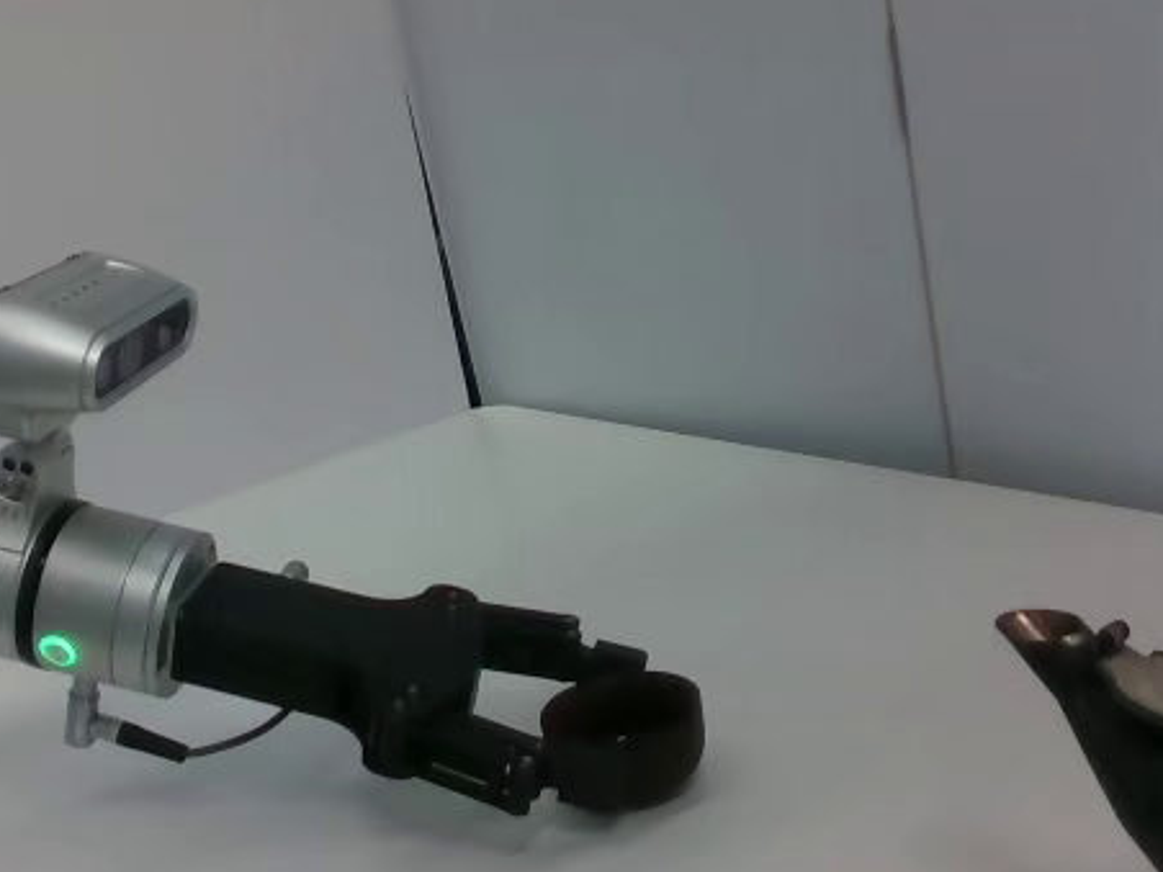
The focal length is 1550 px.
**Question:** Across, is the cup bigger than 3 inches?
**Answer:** no

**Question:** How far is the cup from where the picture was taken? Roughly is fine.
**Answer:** 19 inches

